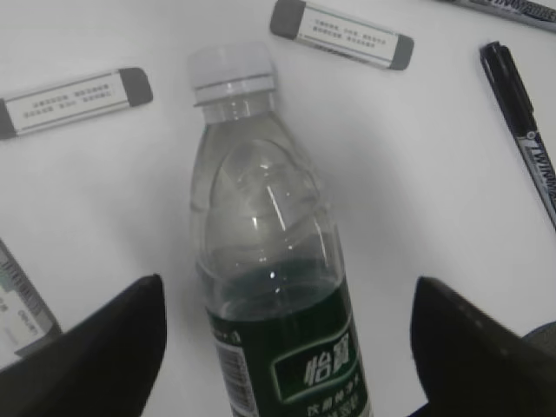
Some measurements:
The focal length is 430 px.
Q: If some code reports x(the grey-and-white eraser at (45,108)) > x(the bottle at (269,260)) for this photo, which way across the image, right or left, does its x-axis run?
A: Left.
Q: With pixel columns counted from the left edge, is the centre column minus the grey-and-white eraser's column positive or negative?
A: Positive.
